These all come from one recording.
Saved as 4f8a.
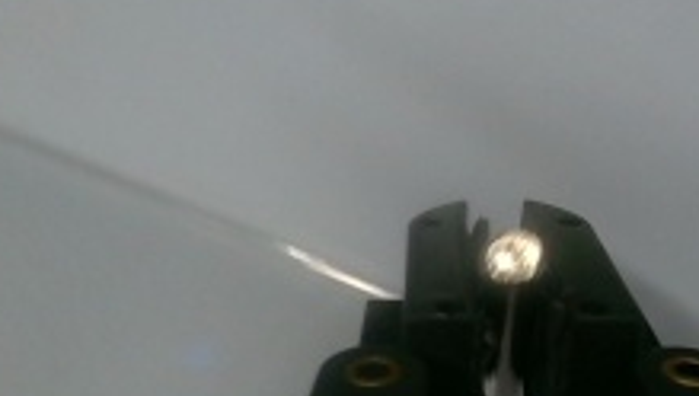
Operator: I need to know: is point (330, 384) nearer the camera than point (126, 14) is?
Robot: yep
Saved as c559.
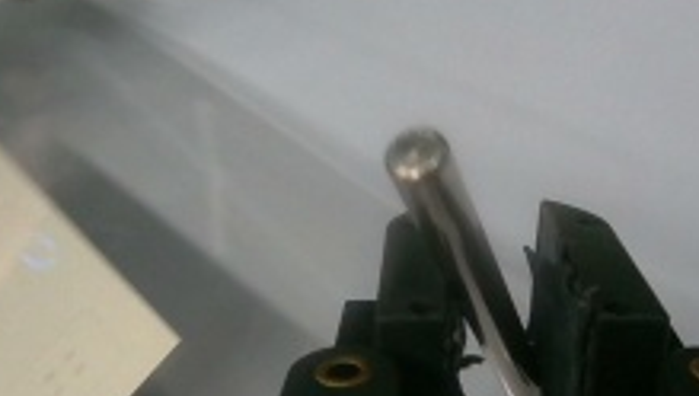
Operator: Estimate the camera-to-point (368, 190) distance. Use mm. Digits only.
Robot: 241
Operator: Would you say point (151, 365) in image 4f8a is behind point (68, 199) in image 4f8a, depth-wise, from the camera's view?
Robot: nope
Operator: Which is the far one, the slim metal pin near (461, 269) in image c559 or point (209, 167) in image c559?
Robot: point (209, 167) in image c559
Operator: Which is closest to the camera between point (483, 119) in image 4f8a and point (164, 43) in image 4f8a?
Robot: point (483, 119) in image 4f8a
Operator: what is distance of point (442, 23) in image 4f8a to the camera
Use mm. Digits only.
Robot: 177
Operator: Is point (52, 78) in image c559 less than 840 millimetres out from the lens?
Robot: yep
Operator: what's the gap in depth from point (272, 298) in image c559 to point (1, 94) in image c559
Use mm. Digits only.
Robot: 148
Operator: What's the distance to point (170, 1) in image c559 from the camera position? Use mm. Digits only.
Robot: 373
